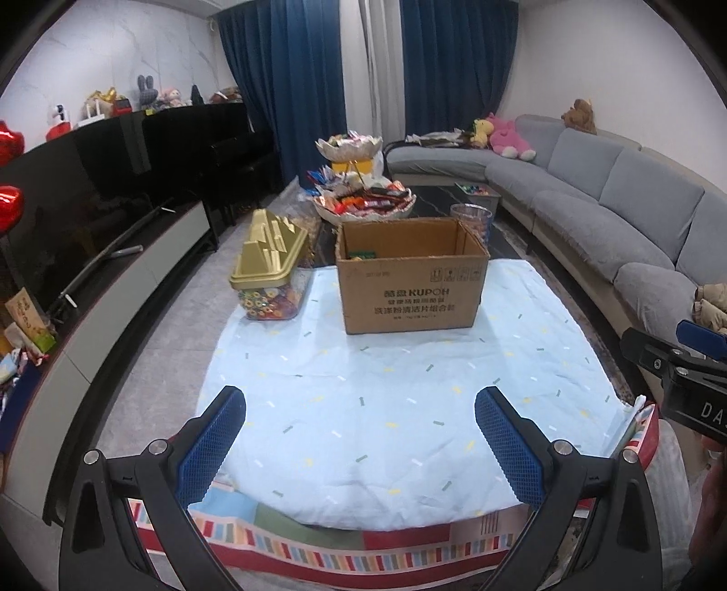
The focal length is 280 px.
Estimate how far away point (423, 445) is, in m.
0.327
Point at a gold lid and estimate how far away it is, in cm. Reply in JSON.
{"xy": [268, 268], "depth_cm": 47.7}
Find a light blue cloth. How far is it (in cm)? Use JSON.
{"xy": [386, 400], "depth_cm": 38.6}
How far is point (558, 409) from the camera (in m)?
0.328
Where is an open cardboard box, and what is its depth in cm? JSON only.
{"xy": [409, 282], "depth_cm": 41.7}
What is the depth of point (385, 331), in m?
0.485
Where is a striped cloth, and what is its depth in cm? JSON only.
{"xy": [346, 541], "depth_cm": 27.9}
